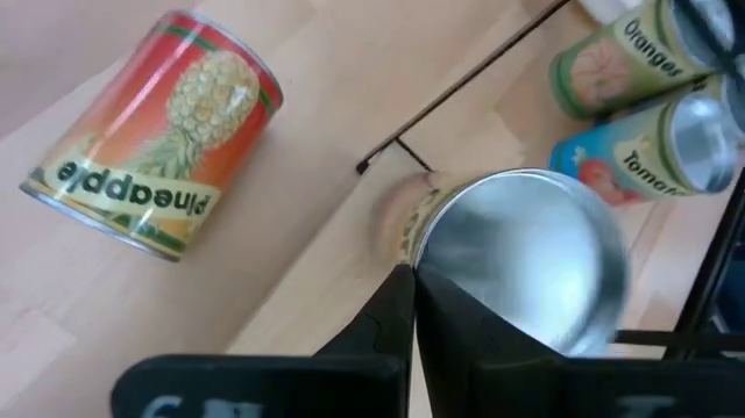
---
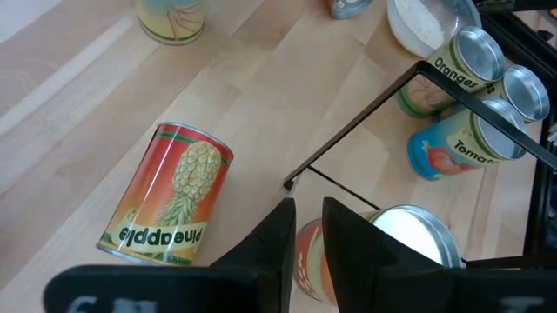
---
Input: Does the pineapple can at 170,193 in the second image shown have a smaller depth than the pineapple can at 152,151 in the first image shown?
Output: Nope.
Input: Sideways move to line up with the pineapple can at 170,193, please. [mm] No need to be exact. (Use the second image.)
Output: 87 mm to the left.
